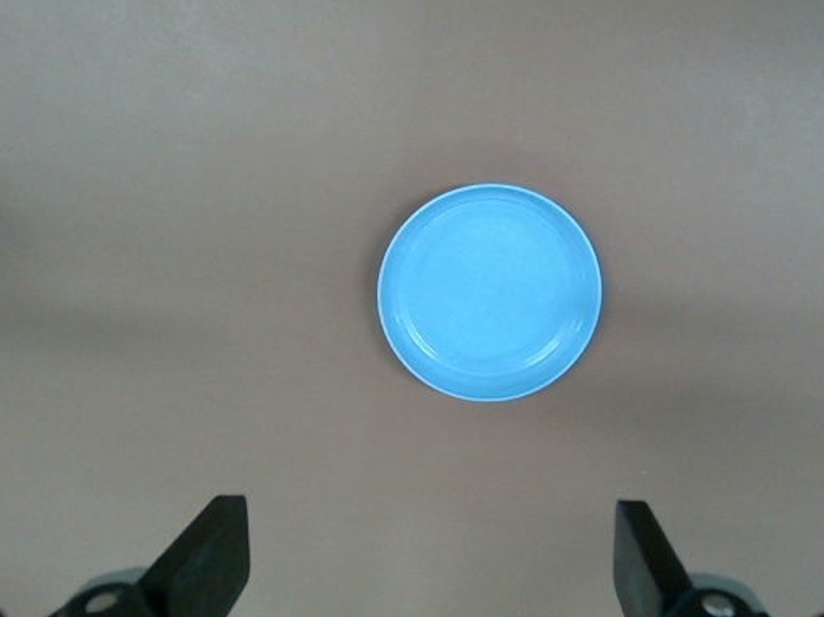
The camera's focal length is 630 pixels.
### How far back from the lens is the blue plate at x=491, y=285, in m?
~0.563 metres.

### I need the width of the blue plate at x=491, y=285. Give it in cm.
~19.7 centimetres.

